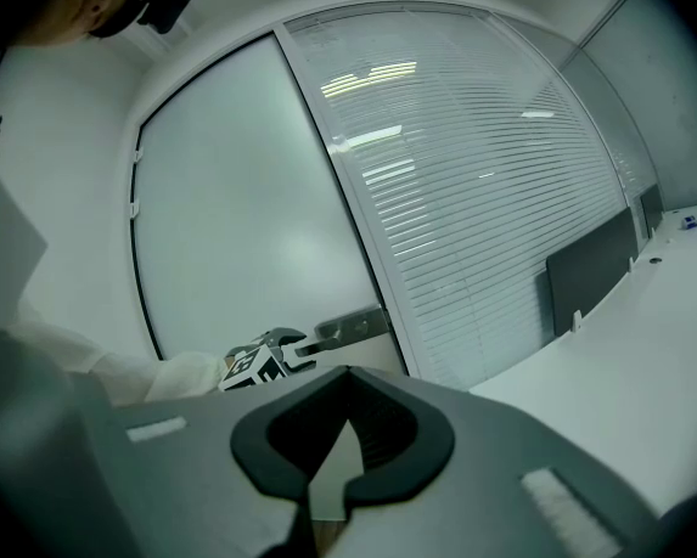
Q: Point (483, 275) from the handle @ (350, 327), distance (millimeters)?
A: About 349 mm.
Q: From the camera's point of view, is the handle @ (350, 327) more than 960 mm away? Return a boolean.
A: False
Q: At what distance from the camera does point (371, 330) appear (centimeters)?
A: About 40.6 cm.
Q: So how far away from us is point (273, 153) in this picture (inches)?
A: About 16.7 in.
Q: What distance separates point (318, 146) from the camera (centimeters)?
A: About 41.4 cm.
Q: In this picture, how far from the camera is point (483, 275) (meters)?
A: About 0.395 m.
